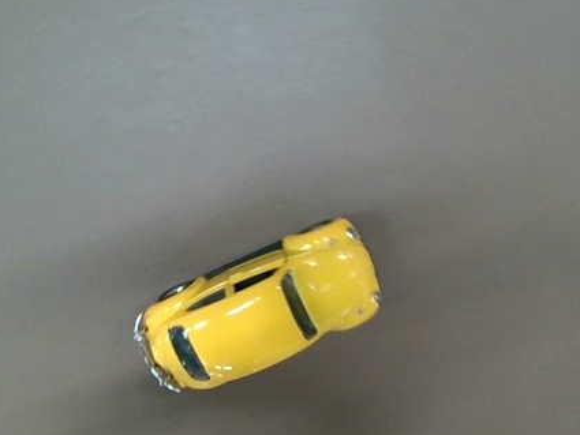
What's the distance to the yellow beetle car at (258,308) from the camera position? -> The photo places the yellow beetle car at (258,308) at a depth of 0.209 m.
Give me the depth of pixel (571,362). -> From where the picture was taken, pixel (571,362) is about 0.262 m away.
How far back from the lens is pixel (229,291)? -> The z-distance from the camera to pixel (229,291) is 0.216 m.
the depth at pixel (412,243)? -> The camera sees pixel (412,243) at a depth of 0.246 m.
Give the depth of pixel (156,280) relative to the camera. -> The distance between the lens and pixel (156,280) is 0.239 m.
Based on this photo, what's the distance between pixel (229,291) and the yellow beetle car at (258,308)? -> The real-world distance between pixel (229,291) and the yellow beetle car at (258,308) is approximately 0.015 m.
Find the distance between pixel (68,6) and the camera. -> The distance from the camera to pixel (68,6) comes out to 0.219 m.
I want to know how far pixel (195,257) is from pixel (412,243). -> In the real scene, pixel (195,257) and pixel (412,243) are separated by 0.100 m, point to point.
